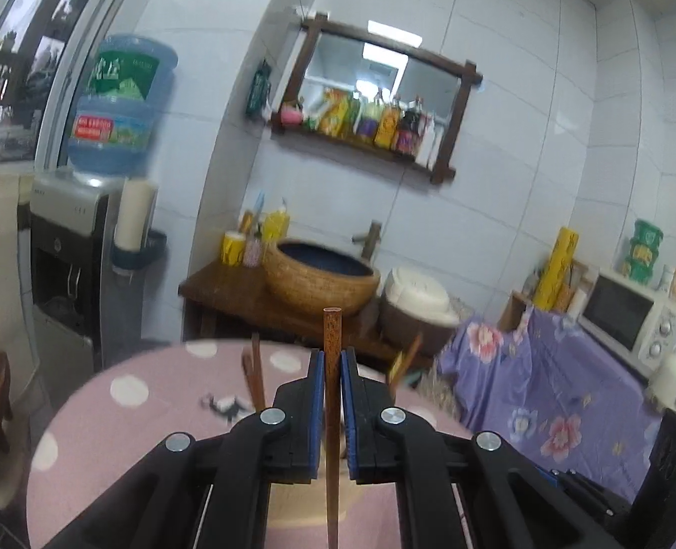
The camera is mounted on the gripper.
What's the camera's distance to the pink dotted table at (132, 394)? Round it. Say it as you would aloud. Answer: thirty-nine centimetres
Camera-to-purple flowered cloth at (556, 384) range? Round it. Say it as you would aloud. Answer: eighty-one centimetres
Find the depth of the spot at pixel (305, 362). Round it. Say it as you would aloud. Answer: sixty-seven centimetres
So how far away from us is the spot at pixel (525, 286) in this picture? Round it. Say it as you would aloud. Answer: one hundred twenty-seven centimetres
what is distance of the spot at pixel (439, 79) to the camera
Round it. Say it as you would aloud. Answer: one hundred five centimetres
I'm trying to figure out if the spot at pixel (156, 421) or the spot at pixel (464, 345) is closer to the camera. Which? Answer: the spot at pixel (156, 421)
What's the distance to the spot at pixel (225, 80) from the camera position? Round it. Say it as you would aloud. Answer: seventy-one centimetres
Are the camera and the spot at pixel (504, 87) separated by more than 81 centimetres? (Y/N) Answer: Y
